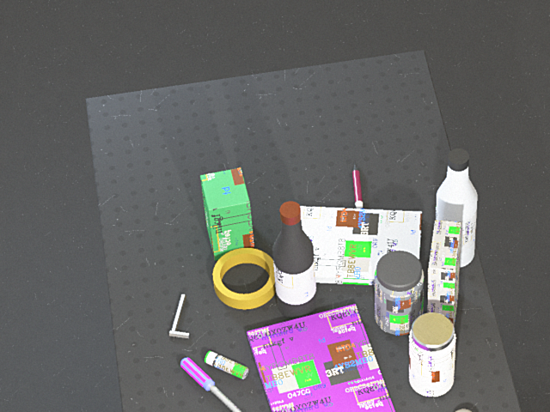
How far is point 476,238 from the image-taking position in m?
3.740

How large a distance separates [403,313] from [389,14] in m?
1.433

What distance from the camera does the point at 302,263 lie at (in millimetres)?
2776

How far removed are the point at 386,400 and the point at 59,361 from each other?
1.014m

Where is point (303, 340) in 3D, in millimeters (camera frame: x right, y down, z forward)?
(43, 199, 2839)

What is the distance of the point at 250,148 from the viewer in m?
3.093

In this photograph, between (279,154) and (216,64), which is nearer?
(279,154)

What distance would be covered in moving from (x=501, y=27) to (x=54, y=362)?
1.215 meters

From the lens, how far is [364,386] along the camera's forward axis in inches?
109.59

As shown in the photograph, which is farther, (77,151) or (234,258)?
(77,151)

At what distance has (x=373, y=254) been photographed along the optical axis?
9.619 ft

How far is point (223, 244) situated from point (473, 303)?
39.0 cm

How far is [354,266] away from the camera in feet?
9.579

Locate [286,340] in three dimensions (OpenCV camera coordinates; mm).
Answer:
(17, 199, 2840)

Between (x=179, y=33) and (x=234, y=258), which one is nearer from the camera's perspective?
(x=234, y=258)

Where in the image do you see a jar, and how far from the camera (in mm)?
(431,354), 2696 mm

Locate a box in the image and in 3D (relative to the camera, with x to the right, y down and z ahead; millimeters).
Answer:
(227, 211), at (-71, 8, 2868)

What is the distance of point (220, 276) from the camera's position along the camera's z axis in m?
2.918

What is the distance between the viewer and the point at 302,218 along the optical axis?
9.782 ft
